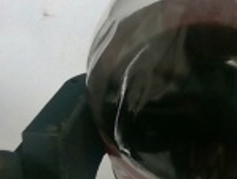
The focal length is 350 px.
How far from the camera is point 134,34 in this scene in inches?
3.04

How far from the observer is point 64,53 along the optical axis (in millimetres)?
274

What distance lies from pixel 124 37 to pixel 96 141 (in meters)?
0.03

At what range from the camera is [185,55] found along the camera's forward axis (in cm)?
7.0

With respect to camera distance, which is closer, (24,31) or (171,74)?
(171,74)

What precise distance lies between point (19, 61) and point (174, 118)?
22.2 centimetres

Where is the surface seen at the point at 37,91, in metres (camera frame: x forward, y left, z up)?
(0.256, 0.055, -0.001)

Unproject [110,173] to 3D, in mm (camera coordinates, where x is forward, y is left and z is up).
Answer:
(212, 4, -49)

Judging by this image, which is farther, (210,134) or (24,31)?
(24,31)

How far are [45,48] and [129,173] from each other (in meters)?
0.21

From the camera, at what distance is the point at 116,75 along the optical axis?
8.0cm

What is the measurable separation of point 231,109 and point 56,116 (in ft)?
0.13

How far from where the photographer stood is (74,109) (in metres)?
0.09

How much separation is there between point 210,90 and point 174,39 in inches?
0.51

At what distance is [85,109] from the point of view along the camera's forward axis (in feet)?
0.29

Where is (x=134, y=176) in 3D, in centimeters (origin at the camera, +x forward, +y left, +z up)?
(8.3, -0.4, -2.0)

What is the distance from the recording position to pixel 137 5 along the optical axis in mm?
78

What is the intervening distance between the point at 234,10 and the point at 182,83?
18mm

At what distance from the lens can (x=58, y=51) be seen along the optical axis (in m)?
0.28

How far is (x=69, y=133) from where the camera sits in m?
0.08
